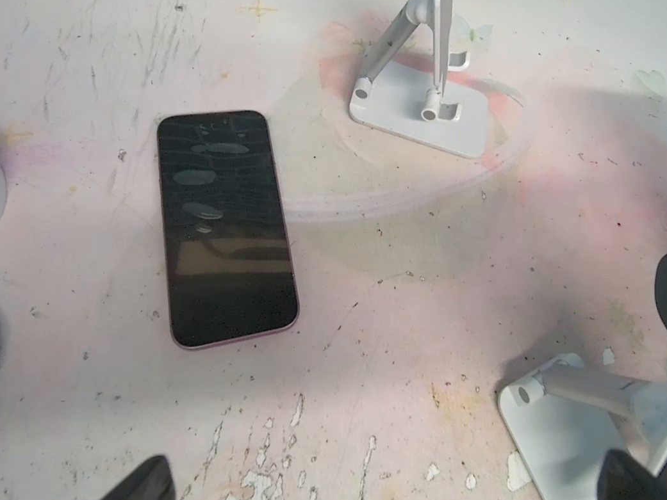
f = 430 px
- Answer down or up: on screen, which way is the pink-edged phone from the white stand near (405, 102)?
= down
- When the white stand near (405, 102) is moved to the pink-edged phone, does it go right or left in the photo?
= left
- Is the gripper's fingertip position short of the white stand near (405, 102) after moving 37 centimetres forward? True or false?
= False.
